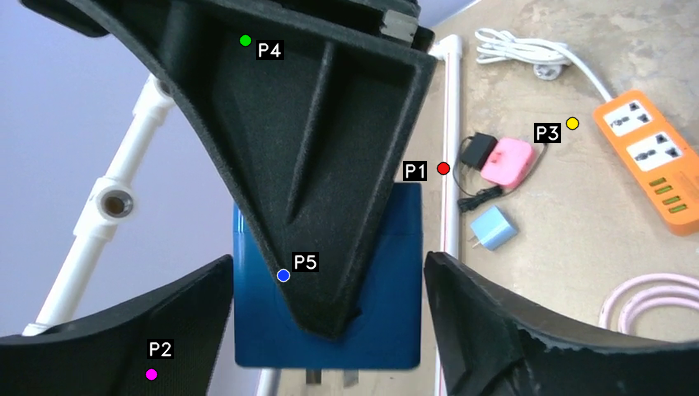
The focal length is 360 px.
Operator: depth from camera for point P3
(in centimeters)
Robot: 45.2 cm
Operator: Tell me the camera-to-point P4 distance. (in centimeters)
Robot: 9.1 cm
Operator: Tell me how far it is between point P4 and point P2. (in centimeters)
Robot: 8.5 cm
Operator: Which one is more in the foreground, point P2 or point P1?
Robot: point P2
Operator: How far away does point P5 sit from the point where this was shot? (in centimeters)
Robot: 9.7 cm
